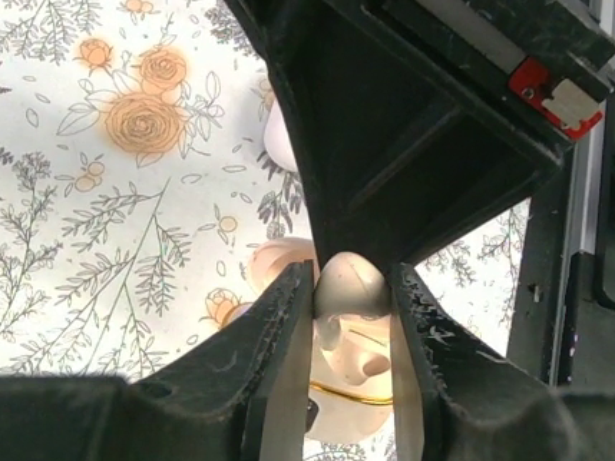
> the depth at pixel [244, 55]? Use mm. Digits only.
389
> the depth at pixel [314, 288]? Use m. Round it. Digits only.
0.14
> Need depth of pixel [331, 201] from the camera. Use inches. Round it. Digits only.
6
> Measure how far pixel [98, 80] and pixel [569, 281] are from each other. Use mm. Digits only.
307
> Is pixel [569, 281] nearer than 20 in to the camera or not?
yep
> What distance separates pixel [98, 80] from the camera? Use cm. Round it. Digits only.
36
